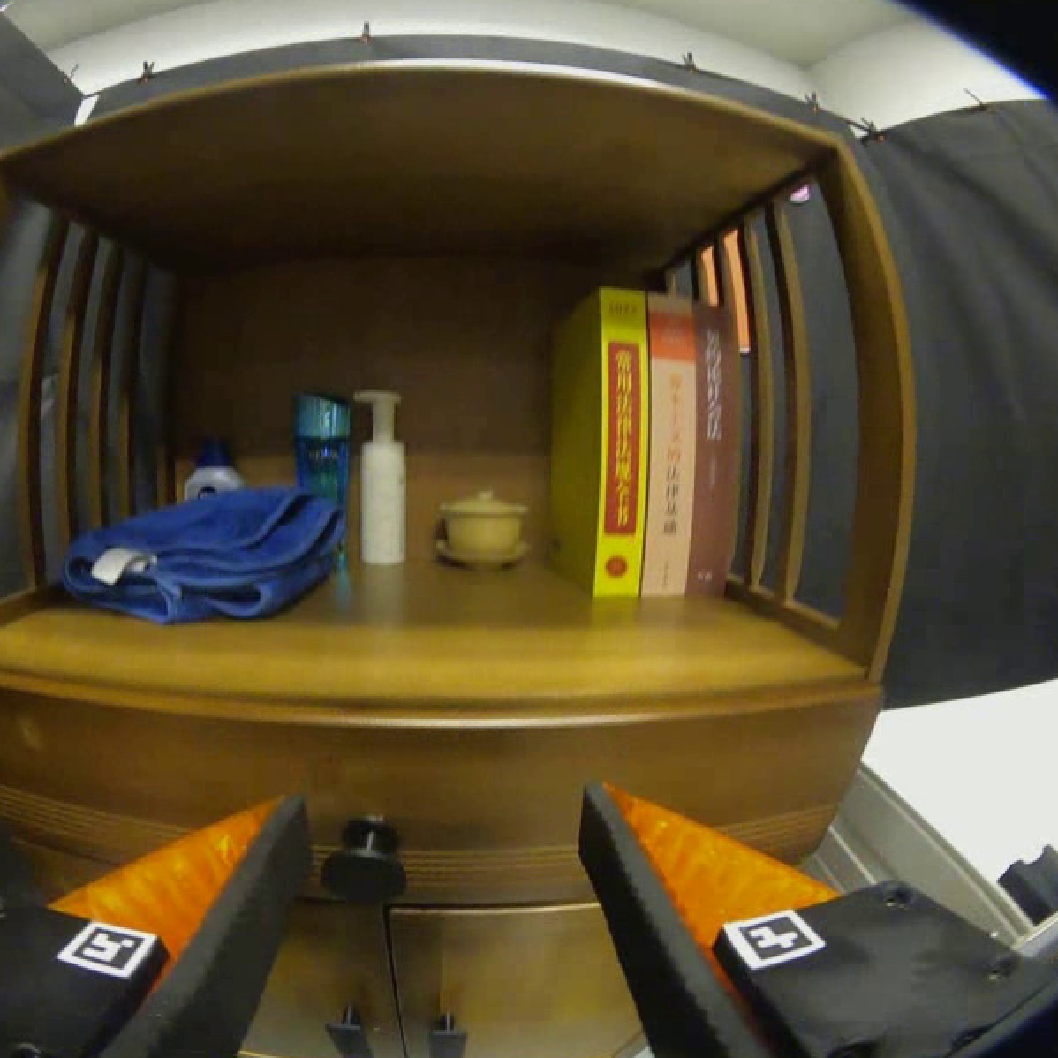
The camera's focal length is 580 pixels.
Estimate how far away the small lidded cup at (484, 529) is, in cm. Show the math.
Physical size ≈ 8.9 cm
Edge pixels: (435, 529), (525, 529)
Apparent size = 525 - 435 = 90 px
Depth = focal length × physical size / apparent size = 580 × 8.9 / 90 = 57.4 cm
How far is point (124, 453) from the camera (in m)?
0.508
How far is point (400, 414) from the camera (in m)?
0.614
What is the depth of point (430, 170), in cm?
36.6
